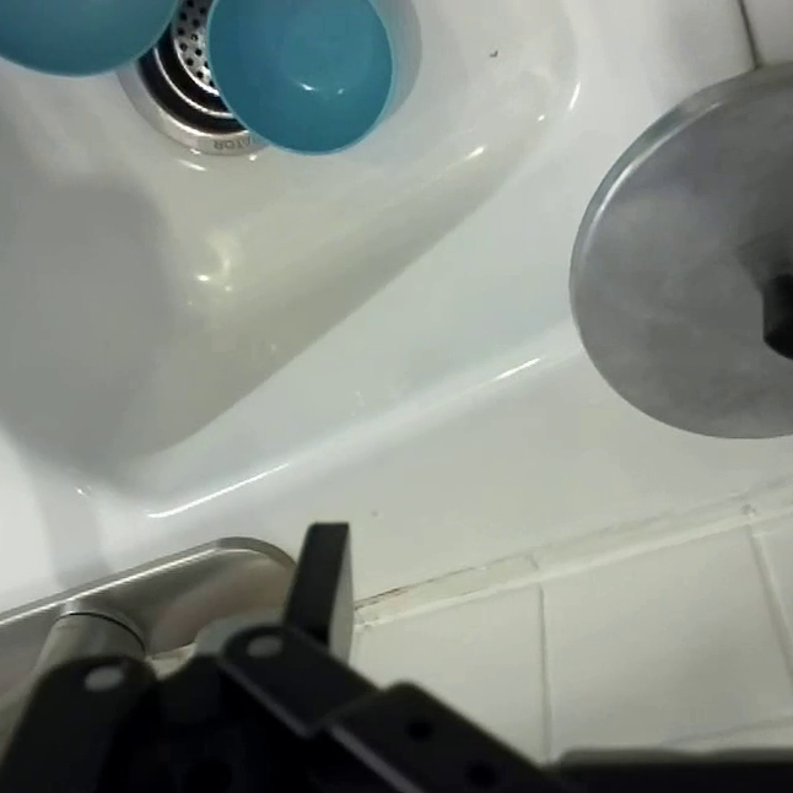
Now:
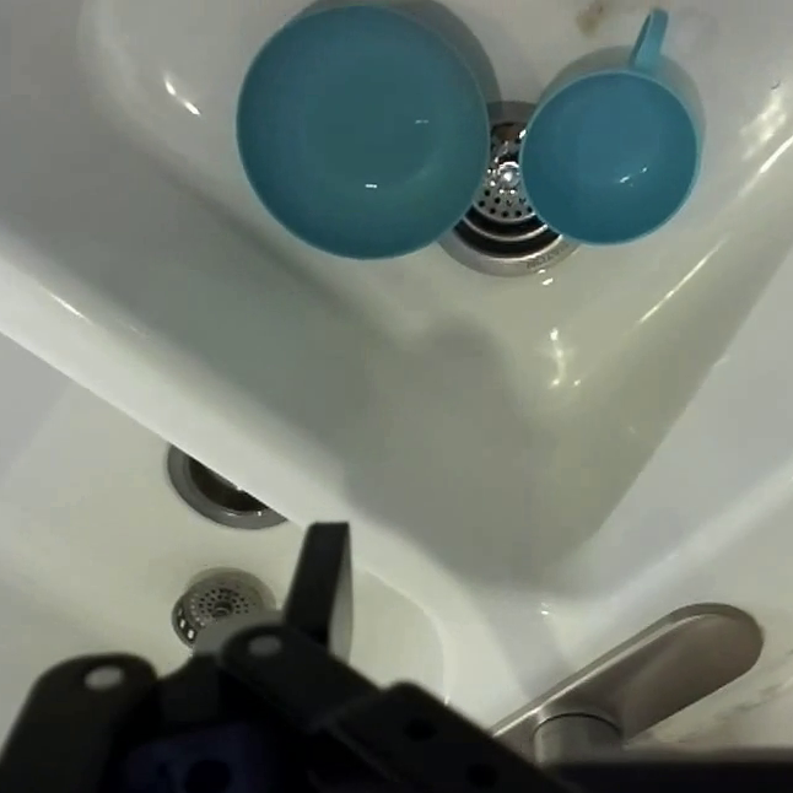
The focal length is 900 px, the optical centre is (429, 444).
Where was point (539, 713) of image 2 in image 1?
[65, 606]
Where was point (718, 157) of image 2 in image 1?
[421, 107]
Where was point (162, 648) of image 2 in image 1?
out of view
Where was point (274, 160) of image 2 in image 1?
out of view
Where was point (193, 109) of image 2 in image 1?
out of view
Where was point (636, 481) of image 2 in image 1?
[240, 402]
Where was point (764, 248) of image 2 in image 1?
[440, 214]
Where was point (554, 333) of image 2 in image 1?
[222, 227]
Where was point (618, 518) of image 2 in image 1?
[209, 433]
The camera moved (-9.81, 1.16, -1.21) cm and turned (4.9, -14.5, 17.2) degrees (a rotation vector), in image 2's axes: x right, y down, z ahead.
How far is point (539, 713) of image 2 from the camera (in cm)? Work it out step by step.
In image 1: (65, 606)
Lens distortion: small
Without the rotation = (65, 606) rotated by (-4.9, 14.5, -17.2) degrees = (373, 739)
Disparity in x = 373 - 539 = -166 px
Pixels from centre = 373 - 429 = -56 px
Depth = (focal length × move right - pixels from centre × move ahead) / disparity = (900 × (-9.81) - (-56) × (-1.21)) / (-166) = (-8829 - 67.76) / (-166) = -8896.76 / (-166) = 53.6 cm
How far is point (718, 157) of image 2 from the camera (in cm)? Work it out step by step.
In image 1: (421, 107)
Lens distortion: small
Without the rotation = (421, 107) rotated by (-4.9, 14.5, -17.2) degrees = (558, 170)
Disparity in x = 558 - 718 = -160 px
Pixels from centre = 558 - 429 = 129 px
Depth = (focal length × move right - pixels from centre × move ahead) / disparity = (900 × (-9.81) - 129 × (-1.21)) / (-160) = (-8829 - (-156.09)) / (-160) = -8672.91 / (-160) = 54.2 cm
